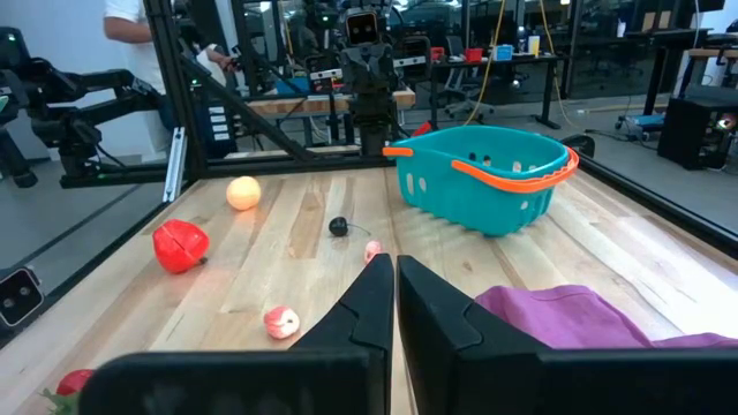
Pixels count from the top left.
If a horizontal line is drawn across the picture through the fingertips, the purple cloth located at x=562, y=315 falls below it.
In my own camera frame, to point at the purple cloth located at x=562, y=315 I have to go down.
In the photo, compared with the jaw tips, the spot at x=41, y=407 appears lower.
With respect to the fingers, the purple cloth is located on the right.
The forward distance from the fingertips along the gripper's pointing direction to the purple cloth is 169mm.
